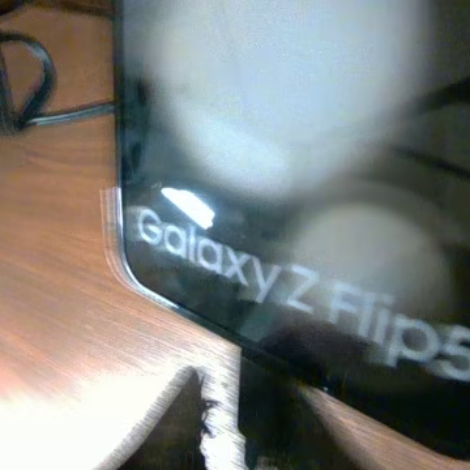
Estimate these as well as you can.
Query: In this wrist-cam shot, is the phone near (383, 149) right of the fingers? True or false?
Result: true
